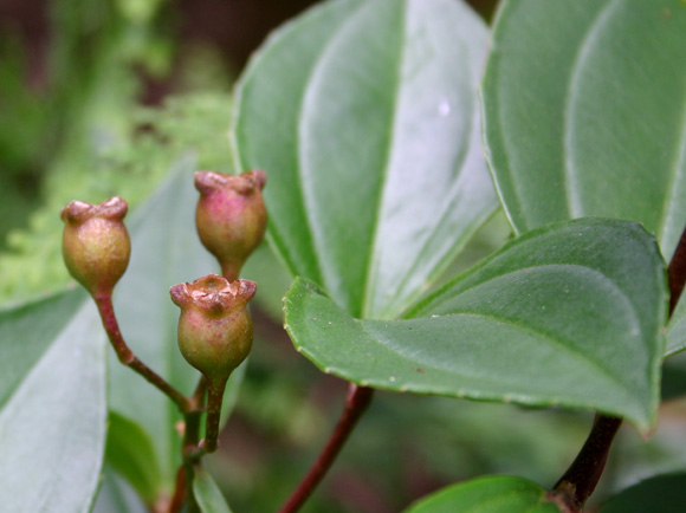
- What does the plant stem seen at (134, 358) measure lengthwise?
- 11 mm
- For my lab report, what is the width of the plant stem seen at (134, 358)?
- 1 mm
- What's the depth of the young leaf seen at (515, 325) in this frame?
- 69 mm
